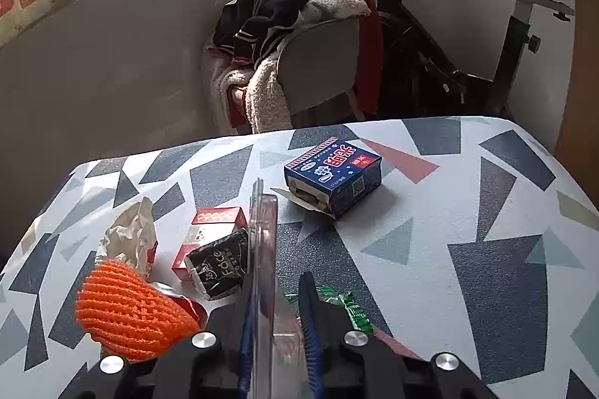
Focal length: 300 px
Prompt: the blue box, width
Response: 9.6 cm.

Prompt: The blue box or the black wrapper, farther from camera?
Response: The blue box.

